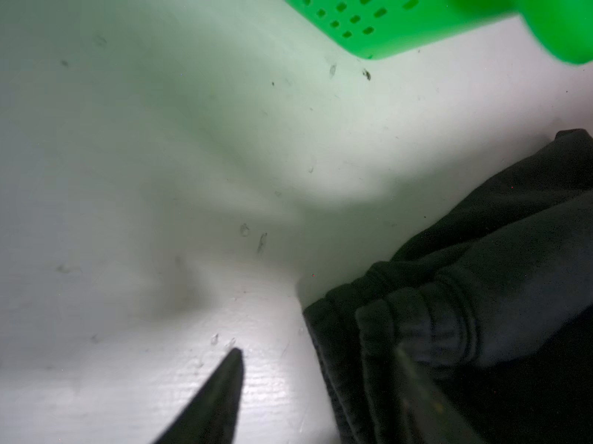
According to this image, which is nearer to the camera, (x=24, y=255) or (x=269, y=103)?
(x=24, y=255)

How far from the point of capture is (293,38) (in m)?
0.122

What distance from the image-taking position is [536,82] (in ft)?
0.734

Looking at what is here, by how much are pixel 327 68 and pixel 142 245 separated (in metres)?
0.118

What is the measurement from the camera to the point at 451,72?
0.563ft

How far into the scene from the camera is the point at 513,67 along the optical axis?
0.206m

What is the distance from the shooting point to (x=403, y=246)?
0.534 ft

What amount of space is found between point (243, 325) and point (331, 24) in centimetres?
13.7

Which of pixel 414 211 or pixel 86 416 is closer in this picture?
pixel 86 416

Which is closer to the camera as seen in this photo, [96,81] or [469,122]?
[96,81]

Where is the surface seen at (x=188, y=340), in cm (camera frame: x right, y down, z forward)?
(-4.7, 4.8, 11.4)

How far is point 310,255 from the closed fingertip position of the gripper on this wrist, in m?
0.052

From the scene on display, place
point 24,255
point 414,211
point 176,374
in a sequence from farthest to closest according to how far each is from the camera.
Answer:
point 414,211, point 176,374, point 24,255

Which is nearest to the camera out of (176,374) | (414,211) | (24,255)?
(24,255)

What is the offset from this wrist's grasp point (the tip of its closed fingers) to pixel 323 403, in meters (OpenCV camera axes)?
(0.010, 0.050, 0.052)

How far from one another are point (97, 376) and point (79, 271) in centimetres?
3.9

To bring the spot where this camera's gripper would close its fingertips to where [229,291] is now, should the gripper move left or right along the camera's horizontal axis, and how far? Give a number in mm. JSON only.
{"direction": "left", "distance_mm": 38}

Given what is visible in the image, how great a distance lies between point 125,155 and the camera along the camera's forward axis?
3.93 inches

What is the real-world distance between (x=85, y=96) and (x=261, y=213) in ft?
0.246

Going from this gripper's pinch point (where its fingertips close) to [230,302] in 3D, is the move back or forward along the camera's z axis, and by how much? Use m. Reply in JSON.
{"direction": "forward", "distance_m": 0.026}

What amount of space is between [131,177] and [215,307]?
0.061m

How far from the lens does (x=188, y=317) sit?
0.114 metres

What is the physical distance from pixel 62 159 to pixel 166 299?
6.0cm

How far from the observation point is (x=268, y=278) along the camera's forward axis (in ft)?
0.418

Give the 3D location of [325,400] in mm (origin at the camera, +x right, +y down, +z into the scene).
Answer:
(18, 98, 147)

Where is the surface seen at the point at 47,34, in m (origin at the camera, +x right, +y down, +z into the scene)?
(-0.082, -0.058, 0.089)

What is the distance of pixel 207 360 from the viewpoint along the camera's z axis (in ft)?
0.389
